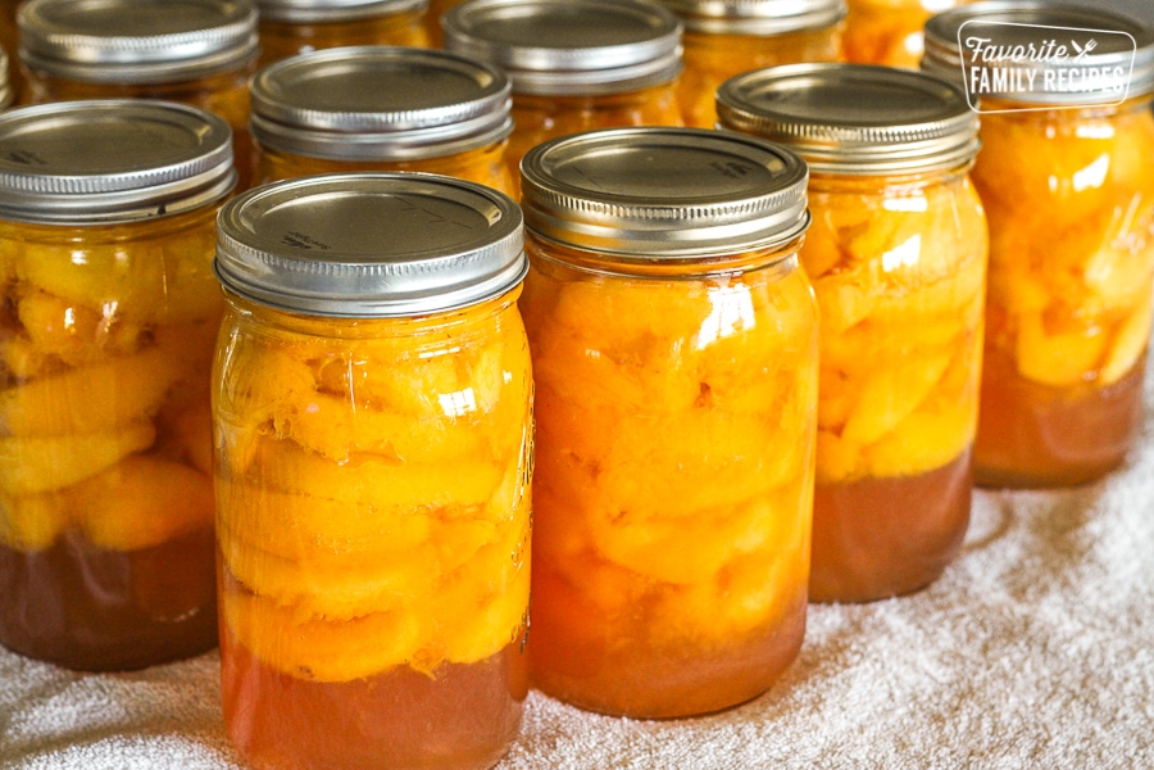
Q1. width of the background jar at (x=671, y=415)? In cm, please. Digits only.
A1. 8.8

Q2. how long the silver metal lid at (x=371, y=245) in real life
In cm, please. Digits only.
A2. 9.0

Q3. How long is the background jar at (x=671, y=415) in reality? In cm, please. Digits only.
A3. 18.5

